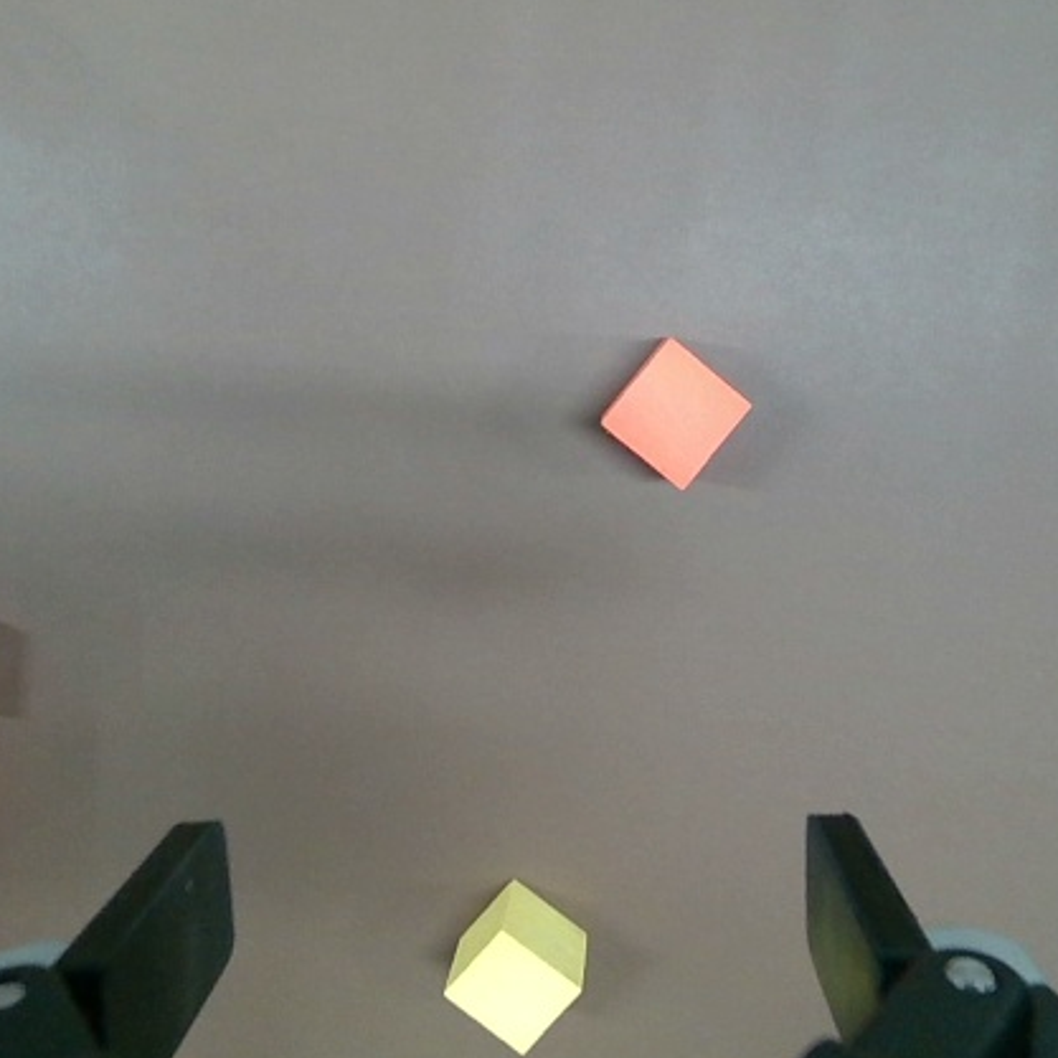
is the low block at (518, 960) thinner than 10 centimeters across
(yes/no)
yes
